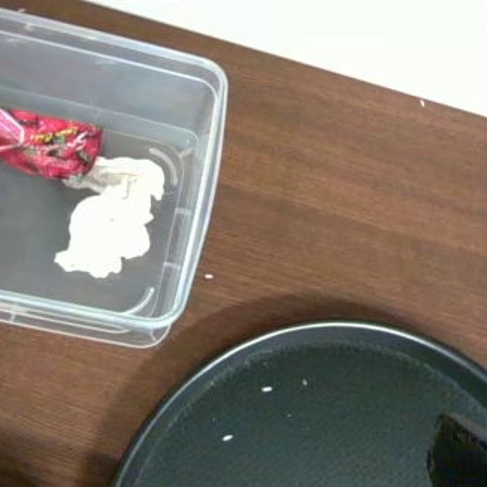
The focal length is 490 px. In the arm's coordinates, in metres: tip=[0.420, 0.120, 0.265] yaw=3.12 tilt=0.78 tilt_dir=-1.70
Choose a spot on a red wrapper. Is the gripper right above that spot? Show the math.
Red wrapper: pixel (45, 144)
Where the gripper would land: (158, 432)
Offset right in the picture: about -0.096 m
Offset up in the picture: about 0.214 m
Picture right, in the arm's axes = (cos(yaw), sin(yaw)) = (cos(3.12), sin(3.12)) = (-1.000, 0.022)
Picture up, in the arm's axes = (-sin(yaw), cos(yaw)) = (-0.022, -1.000)
Move = offset right * picture right + offset up * picture up = -0.096 * (-1.000, 0.022) + 0.214 * (-0.022, -1.000) = (0.091, -0.216) m
Target = tip + move = (0.420, 0.120) + (0.091, -0.216) = (0.511, -0.096) m
Distance to move = sqrt(0.091^2 + (-0.216)^2) = 0.234 m
Lined up (within 0.02 m)? 0.234 >= 0.02, so no
